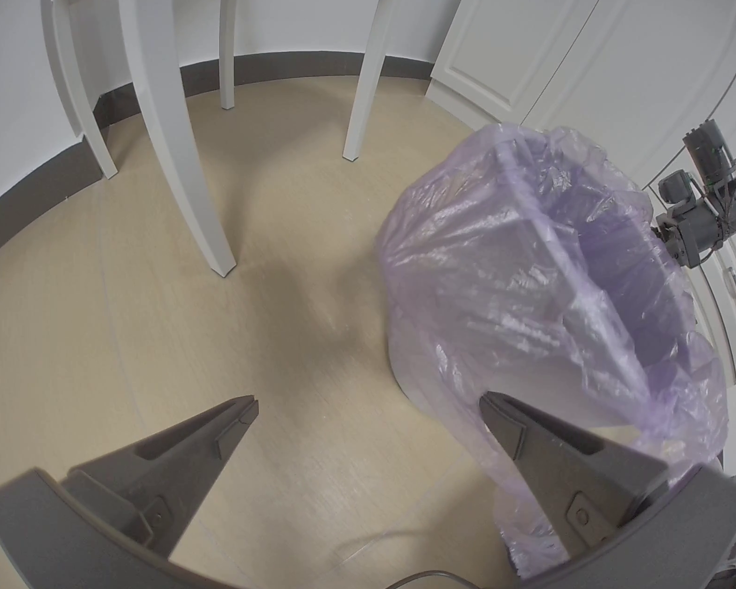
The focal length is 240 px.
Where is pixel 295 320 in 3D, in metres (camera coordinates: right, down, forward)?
(-0.087, 0.032, 0.281)

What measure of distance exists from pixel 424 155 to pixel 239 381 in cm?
59.3

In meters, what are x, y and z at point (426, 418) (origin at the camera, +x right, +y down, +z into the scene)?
(0.071, 0.149, 0.270)

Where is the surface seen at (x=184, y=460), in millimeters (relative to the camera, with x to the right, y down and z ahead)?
(-51, 47, 49)

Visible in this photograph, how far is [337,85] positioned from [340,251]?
708mm

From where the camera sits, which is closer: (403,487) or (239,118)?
(403,487)

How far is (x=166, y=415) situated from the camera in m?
0.195

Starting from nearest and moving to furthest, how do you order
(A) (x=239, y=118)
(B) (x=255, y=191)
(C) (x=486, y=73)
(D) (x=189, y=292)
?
1. (D) (x=189, y=292)
2. (B) (x=255, y=191)
3. (A) (x=239, y=118)
4. (C) (x=486, y=73)

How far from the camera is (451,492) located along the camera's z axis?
0.763ft

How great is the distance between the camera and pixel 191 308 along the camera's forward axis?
251mm

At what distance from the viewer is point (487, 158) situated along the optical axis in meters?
0.092

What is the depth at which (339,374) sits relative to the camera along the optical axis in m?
0.268

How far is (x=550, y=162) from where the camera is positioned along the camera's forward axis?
0.150 metres

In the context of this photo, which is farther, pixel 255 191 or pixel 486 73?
pixel 486 73

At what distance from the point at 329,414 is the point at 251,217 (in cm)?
29.1

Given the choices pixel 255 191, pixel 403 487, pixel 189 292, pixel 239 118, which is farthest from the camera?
pixel 239 118

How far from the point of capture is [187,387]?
0.215 metres

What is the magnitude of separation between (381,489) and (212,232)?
0.324 metres

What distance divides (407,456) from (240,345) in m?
0.227

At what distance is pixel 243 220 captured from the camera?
32.2 centimetres

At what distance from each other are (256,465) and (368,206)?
39.5 centimetres

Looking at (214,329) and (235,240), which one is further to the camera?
(235,240)

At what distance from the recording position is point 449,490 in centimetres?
23.4
